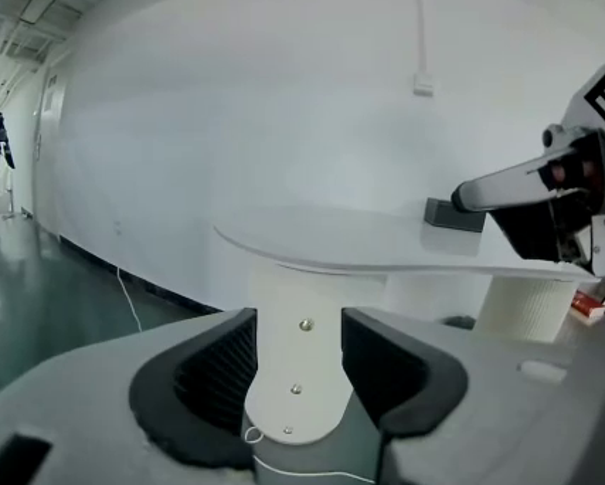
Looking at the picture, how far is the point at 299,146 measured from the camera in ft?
2.903

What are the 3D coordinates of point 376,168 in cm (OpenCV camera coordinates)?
(31.7, -31.2, 84.6)

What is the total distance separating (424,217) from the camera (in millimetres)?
823

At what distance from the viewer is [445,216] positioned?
69.4cm

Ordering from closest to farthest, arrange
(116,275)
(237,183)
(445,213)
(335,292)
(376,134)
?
(335,292) → (445,213) → (376,134) → (237,183) → (116,275)

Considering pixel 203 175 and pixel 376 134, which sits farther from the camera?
pixel 203 175

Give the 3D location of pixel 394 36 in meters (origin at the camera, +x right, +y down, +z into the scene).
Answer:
(0.430, -0.918, 0.653)

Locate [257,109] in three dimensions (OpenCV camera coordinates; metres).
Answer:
(-0.218, -0.622, 0.875)

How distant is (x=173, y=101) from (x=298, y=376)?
1.418 metres

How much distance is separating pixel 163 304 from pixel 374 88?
1.772 metres

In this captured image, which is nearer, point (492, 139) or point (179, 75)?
point (492, 139)

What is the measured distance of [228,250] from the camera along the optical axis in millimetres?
1103

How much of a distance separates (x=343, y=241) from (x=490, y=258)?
0.350 m

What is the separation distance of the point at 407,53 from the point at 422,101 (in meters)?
0.244

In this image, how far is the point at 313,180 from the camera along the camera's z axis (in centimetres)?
91.4

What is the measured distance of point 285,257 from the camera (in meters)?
0.337

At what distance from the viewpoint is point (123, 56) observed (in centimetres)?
92.7

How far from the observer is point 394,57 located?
0.688 meters

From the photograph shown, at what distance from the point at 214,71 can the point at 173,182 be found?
658 mm

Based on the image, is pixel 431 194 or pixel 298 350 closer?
pixel 298 350

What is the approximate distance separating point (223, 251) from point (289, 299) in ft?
2.540

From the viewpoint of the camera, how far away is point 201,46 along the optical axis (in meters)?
0.827

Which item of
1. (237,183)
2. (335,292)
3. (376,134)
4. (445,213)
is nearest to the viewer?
(335,292)
